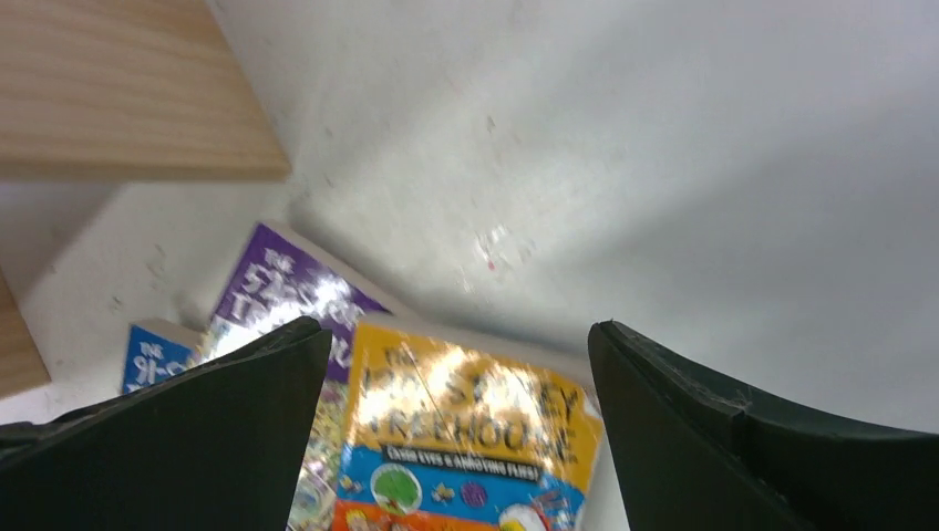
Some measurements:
tool tip to the blue book at <161, 345>, distance please
Answer in a sentence.
Measured at the fingertips, my distance to the blue book at <161, 345> is 28.4 cm.

Along the approach direction, how far is the purple book at <291, 282> past the fingertips? Answer in a sentence.
The purple book at <291, 282> lies ahead of the gripper tips, along the gripper axis, by 9.2 cm.

